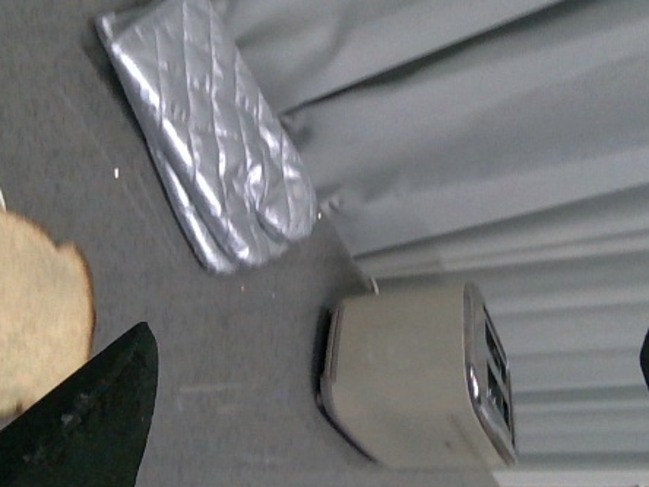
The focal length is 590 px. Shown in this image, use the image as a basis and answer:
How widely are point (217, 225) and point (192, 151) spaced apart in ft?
0.209

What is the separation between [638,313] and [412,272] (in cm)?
33.3

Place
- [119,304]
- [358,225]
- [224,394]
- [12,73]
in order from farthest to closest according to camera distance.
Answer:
[358,225]
[224,394]
[119,304]
[12,73]

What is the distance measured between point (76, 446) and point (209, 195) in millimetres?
391

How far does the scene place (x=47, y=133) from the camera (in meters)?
0.366

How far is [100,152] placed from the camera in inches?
15.91

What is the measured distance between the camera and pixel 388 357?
0.615m

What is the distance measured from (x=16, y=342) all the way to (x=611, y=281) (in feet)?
2.407

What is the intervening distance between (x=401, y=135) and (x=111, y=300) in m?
0.361

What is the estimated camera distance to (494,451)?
63.7 centimetres

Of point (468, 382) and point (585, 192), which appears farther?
point (585, 192)

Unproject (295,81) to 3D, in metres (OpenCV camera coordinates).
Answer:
(-0.028, -0.162, 0.579)

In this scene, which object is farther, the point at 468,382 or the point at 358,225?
the point at 358,225

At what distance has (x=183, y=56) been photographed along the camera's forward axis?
17.55 inches

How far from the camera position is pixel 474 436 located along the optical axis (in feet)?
2.028

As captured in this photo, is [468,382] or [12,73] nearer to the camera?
[12,73]

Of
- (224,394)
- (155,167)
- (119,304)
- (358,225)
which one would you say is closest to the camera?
(119,304)

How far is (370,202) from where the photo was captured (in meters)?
0.721

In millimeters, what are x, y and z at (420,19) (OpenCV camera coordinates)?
(84, -196, 504)

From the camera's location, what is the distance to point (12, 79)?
1.139ft

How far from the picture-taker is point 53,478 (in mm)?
71

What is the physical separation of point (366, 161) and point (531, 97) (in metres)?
0.198

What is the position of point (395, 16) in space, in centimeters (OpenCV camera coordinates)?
(6.3, -20.0, 51.0)
